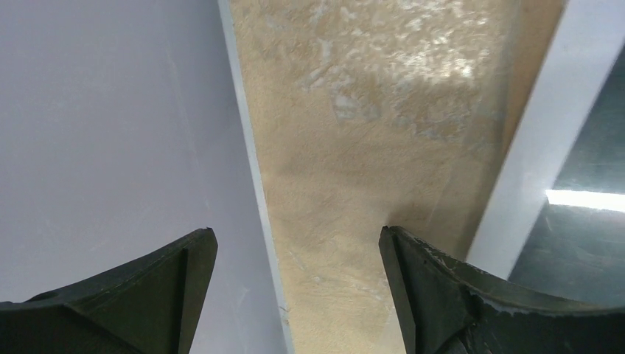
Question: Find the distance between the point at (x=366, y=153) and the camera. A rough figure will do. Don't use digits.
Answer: one hundred forty-two millimetres

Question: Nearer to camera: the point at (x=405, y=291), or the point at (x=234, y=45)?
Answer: the point at (x=405, y=291)

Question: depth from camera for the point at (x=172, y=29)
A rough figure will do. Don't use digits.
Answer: one hundred sixty-two millimetres

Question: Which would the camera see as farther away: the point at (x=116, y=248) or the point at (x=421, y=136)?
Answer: the point at (x=116, y=248)

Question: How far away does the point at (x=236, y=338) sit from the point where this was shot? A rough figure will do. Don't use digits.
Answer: two hundred thirty-five millimetres

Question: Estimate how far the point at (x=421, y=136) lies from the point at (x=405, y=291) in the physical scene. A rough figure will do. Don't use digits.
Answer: sixty-one millimetres

